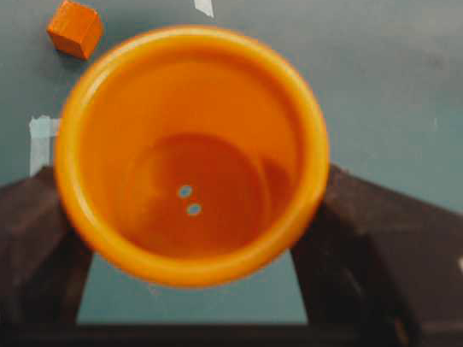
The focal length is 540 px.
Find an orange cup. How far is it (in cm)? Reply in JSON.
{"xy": [192, 157], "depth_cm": 16.0}
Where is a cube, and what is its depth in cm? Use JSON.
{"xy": [74, 29], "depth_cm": 34.4}
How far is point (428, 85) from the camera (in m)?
0.35
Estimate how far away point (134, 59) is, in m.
0.12
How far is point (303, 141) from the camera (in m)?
0.12
